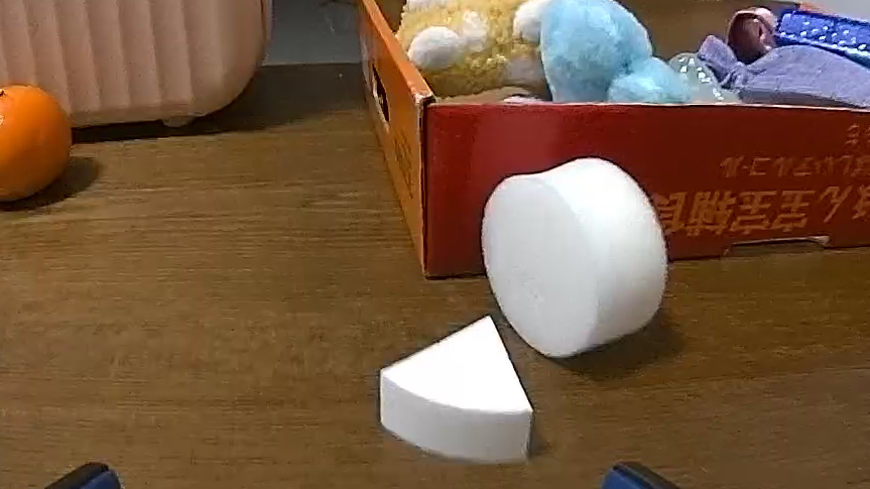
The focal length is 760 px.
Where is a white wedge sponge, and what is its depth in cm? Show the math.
Location: (456, 394)
Endpoints: (397, 438), (520, 381)
Span in pixels = sqrt((520 - 397)**2 + (438 - 381)**2) = 136 px
Physical span ~ 3.9 cm
Depth = focal length * physical span / span in pixels = 760 * 3.9 / 136 = 21.8 cm
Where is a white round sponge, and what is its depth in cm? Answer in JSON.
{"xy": [575, 255], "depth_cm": 21.0}
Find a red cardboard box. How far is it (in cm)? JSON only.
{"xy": [721, 185], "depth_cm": 26.9}
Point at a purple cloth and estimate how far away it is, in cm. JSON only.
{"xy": [822, 74], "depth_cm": 28.9}
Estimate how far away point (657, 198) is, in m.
0.27
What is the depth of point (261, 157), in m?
0.38
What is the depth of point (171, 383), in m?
0.24
